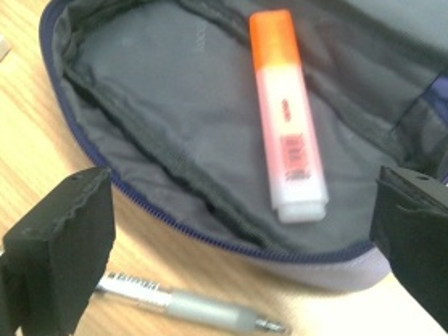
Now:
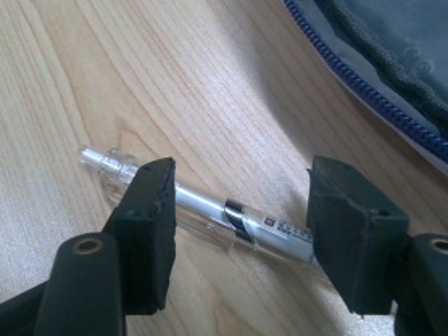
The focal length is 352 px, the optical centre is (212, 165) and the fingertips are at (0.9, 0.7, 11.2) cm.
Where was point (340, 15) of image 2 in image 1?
[133, 136]
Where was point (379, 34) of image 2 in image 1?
[162, 142]
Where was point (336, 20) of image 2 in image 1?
[129, 139]
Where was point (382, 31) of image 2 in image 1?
[164, 139]
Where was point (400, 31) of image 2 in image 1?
[175, 136]
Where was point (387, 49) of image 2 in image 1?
[168, 152]
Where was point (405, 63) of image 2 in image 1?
[179, 159]
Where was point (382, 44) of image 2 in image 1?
[165, 149]
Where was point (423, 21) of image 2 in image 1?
[190, 125]
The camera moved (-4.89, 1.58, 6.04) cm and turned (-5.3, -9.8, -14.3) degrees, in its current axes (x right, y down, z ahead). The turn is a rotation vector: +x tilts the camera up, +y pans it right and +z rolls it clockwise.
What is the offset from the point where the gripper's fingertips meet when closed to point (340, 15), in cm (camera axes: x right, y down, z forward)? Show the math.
Same point in image 1: (133, 136)
Lens distortion: small
With the camera's turn undone = (133, 136) rotated by (5.3, 9.8, 14.3) degrees = (207, 93)
Parallax in x = 207 − 340 = -133 px
Pixels from centre = 207 − 212 = -5 px
Depth = (focal length × move right − pixels from centre × move ahead) ÷ parallax = (352 × (-4.89) − (-5) × 6.04) ÷ (-133) = (-1721.28 − (-30.2)) ÷ (-133) = -1691.08 ÷ (-133) = 12.7 cm
Right of the camera = (x − centre x) × depth ÷ focal length = (340 − 212) × 12.7 ÷ 352 = 4.6 cm
Down from the camera = (y − centre y) × depth ÷ focal length = (15 − 165) × 12.7 ÷ 352 = -5.4 cm
Offset = (right, down, depth) − fingertips = (4.6, -5.4, 12.7) − (0.9, 0.7, 11.2) = (3.7, -6.1, 1.5) cm
Between the fingers? no
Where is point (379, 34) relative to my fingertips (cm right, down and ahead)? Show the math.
Same point in image 1: (162, 142)
Lens distortion: small
With the camera's turn undone = (162, 142) rotated by (5.3, 9.8, 14.3) degrees = (233, 105)
Parallax in x = 233 − 379 = -146 px
Pixels from centre = 233 − 212 = 21 px
Depth = (focal length × move right − pixels from centre × move ahead) ÷ parallax = (352 × (-4.89) − 21 × 6.04) ÷ (-146) = (-1721.28 − 126.84) ÷ (-146) = -1848.12 ÷ (-146) = 12.7 cm
Right of the camera = (x − centre x) × depth ÷ focal length = (379 − 212) × 12.7 ÷ 352 = 6.0 cm
Down from the camera = (y − centre y) × depth ÷ focal length = (34 − 165) × 12.7 ÷ 352 = -4.7 cm
Offset = (right, down, depth) − fingertips = (6.0, -4.7, 12.7) − (0.9, 0.7, 11.2) = (5.1, -5.4, 1.5) cm
Between the fingers? no
